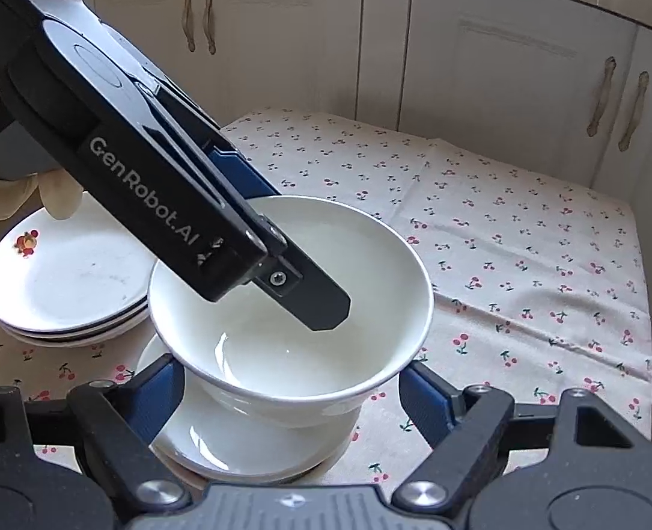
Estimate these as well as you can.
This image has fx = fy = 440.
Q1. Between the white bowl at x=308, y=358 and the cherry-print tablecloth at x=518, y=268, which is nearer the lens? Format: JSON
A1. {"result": "white bowl"}

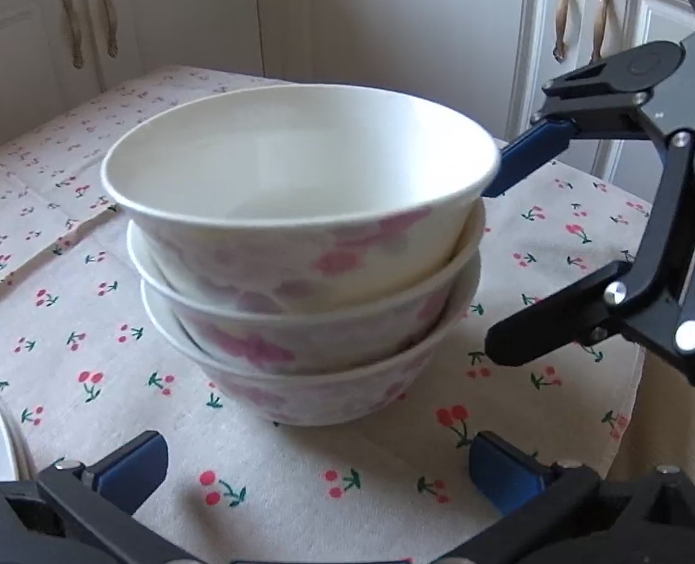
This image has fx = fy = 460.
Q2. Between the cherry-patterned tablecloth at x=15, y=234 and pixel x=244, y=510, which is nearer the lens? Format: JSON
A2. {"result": "pixel x=244, y=510"}

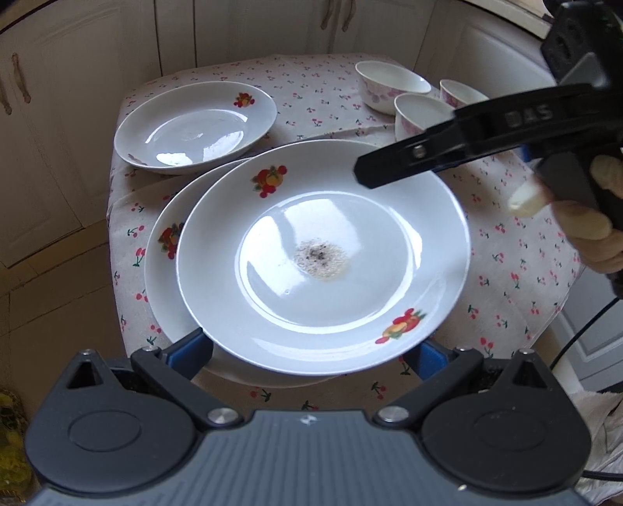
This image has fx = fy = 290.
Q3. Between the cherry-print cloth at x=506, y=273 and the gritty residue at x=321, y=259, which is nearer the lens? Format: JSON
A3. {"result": "gritty residue"}

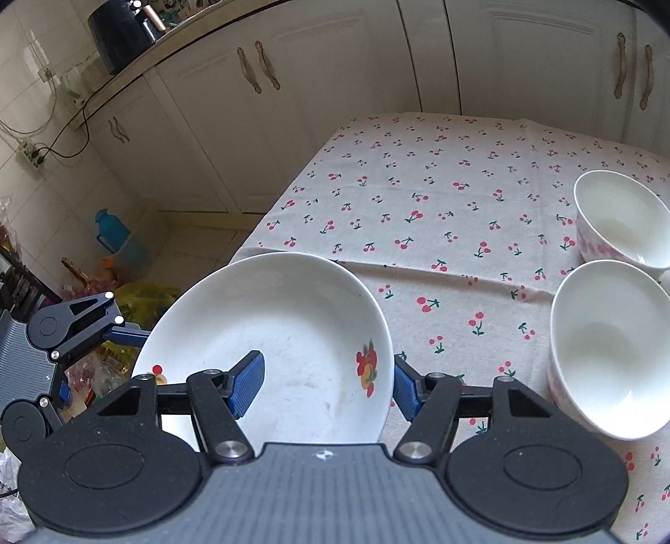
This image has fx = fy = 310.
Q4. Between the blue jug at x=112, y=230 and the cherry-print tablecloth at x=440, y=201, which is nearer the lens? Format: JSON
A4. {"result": "cherry-print tablecloth"}

